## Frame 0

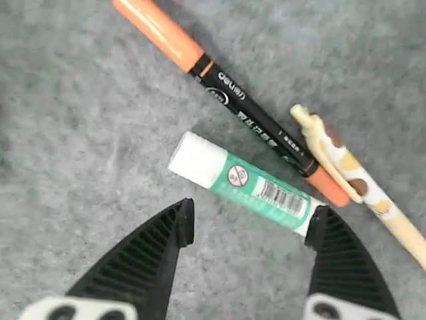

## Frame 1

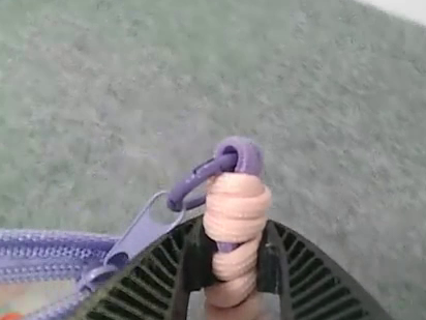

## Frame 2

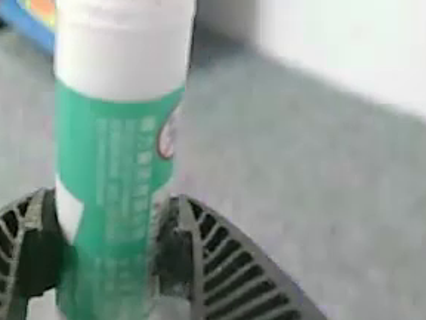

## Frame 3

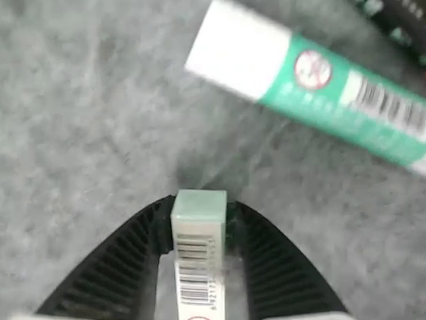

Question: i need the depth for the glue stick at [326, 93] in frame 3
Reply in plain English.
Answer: The z-distance from the camera to the glue stick at [326, 93] in frame 3 is 9.3 cm.

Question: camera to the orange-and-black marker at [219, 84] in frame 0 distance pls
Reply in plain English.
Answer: The orange-and-black marker at [219, 84] in frame 0 lies at roughly 13.3 cm from the camera.

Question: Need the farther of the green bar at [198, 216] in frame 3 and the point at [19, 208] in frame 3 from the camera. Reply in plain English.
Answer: As for the green bar at [198, 216] in frame 3 and the point at [19, 208] in frame 3, the farther away is the point at [19, 208] in frame 3.

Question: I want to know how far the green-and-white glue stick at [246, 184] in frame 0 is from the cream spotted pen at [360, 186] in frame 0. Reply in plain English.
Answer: Measured in 3D, the distance from the green-and-white glue stick at [246, 184] in frame 0 to the cream spotted pen at [360, 186] in frame 0 is 5.9 cm.

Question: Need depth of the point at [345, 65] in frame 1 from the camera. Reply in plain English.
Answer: The z-distance from the camera to the point at [345, 65] in frame 1 is 39.2 cm.

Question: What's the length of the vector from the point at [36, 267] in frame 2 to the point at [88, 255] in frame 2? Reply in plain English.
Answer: The estimated distance from the point at [88, 255] in frame 2 to the point at [36, 267] in frame 2 is 1.1 cm.

